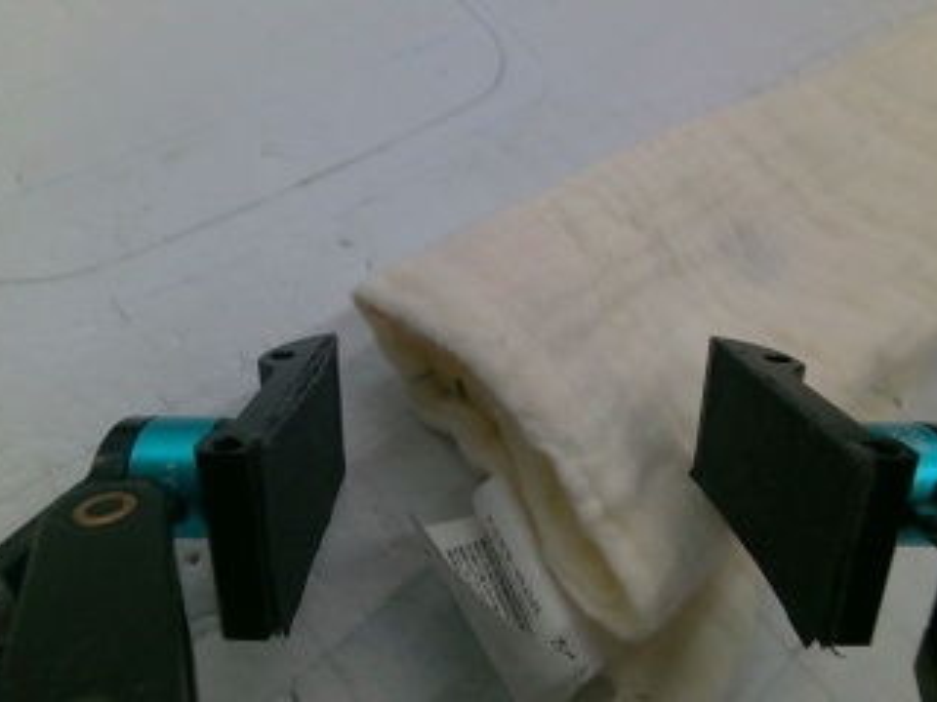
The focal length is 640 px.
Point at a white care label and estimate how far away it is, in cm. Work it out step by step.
Location: (487, 563)
Edge pixels: (470, 621), (550, 577)
Size in pixels = sqrt((550 - 470)^2 + (621 - 577)^2) = 91 px
Real size: about 1.2 cm
Depth = focal length * real size / size in pixels = 640 * 1.2 / 91 = 8.4 cm
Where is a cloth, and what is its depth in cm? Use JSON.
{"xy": [824, 223], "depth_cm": 13.5}
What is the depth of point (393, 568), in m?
0.101
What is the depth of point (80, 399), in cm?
10.6
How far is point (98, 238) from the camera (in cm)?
12.3
